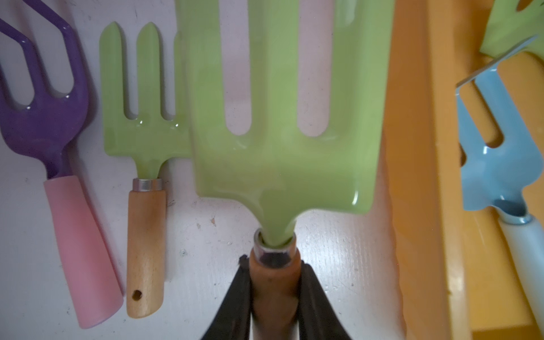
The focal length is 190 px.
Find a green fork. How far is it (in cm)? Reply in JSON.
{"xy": [150, 138], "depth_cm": 13.8}
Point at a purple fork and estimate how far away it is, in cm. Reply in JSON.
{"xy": [53, 115], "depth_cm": 13.5}
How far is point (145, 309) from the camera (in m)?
0.129
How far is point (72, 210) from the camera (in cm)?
13.5
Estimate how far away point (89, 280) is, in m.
0.135
